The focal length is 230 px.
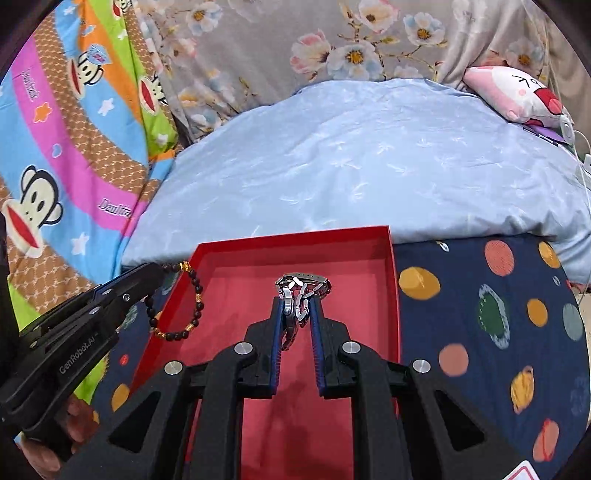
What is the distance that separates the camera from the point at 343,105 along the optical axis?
2.076 feet

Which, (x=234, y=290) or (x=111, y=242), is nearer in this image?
(x=234, y=290)

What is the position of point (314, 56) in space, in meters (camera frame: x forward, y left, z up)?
(0.661, -0.068, 0.753)

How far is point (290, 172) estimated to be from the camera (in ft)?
1.27

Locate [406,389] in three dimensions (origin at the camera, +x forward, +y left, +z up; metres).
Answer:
(0.062, -0.039, -0.049)

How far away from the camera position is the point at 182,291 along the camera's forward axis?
256 millimetres

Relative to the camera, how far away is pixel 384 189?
28.5cm

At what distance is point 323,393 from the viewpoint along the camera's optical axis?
0.07 metres

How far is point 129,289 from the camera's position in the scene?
0.11m

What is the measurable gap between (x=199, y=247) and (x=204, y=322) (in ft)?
0.33

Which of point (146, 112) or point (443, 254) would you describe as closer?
point (443, 254)

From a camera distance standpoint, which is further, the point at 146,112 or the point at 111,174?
the point at 146,112

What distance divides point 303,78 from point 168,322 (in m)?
0.97

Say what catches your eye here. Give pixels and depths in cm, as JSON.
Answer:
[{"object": "silver metal watch", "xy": [303, 286], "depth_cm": 13.5}]

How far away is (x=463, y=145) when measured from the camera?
12.76 inches

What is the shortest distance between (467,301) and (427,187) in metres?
0.16

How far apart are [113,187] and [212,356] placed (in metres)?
0.55

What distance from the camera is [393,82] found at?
2.189ft
